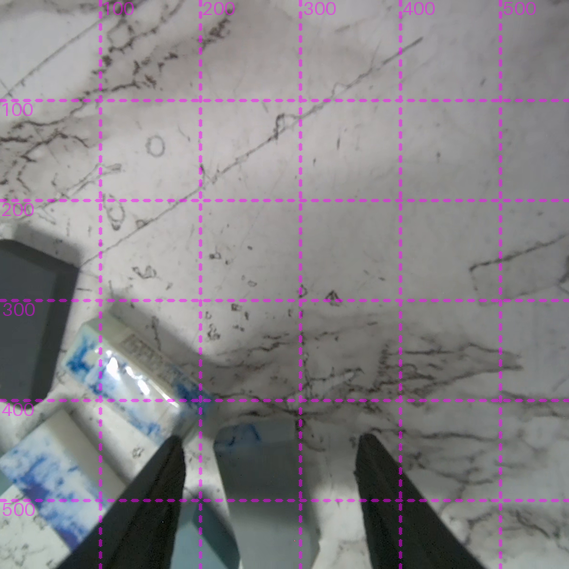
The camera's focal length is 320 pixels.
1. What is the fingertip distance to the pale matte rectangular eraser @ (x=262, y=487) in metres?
0.011m
